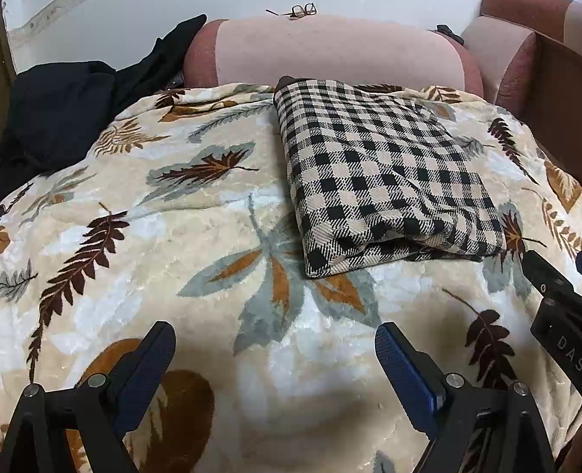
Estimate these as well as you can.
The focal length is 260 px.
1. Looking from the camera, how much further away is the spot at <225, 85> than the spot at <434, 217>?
My estimate is 13.3 inches.
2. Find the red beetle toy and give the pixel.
I don't see any red beetle toy in this image.
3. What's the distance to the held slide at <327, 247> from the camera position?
I don't see any held slide in this image.
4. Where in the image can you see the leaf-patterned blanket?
<191, 221>
